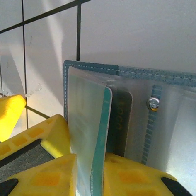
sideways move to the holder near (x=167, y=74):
4 cm right.
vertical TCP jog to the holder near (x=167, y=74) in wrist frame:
5 cm up.
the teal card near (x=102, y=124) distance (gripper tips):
3 cm.
